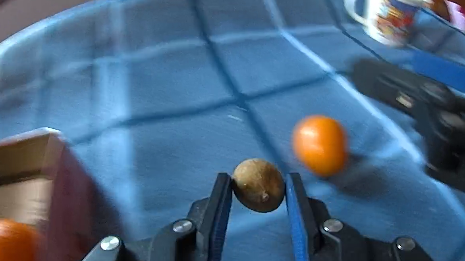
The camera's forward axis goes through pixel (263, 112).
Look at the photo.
Query: Suppose the camera sits at the origin with axes x right, y forward, z up. Where, in centimetres, is the printed white mug?
Result: [18.8, 29.4, 15.2]
